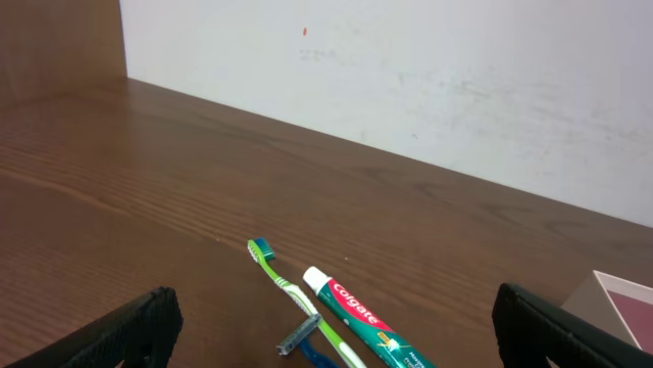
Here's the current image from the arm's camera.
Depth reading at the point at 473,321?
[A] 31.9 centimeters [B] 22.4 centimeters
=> [A]
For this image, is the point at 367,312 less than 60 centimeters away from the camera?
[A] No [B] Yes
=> [B]
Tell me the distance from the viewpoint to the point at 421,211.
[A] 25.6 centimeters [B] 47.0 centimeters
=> [B]
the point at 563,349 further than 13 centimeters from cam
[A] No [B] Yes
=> [A]
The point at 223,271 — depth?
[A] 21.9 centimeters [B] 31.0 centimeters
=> [B]
